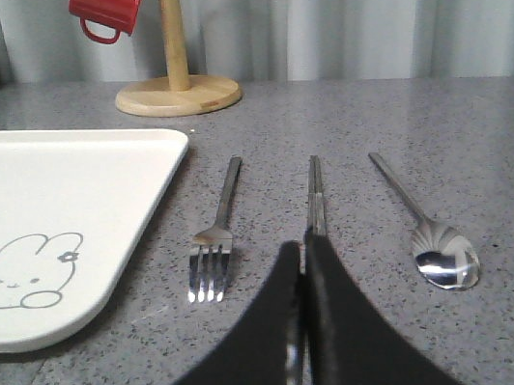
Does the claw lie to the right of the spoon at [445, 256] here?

Nope

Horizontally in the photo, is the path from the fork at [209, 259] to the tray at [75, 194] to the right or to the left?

Left

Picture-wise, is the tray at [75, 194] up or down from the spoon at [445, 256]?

Up

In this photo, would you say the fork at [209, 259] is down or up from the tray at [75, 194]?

Down

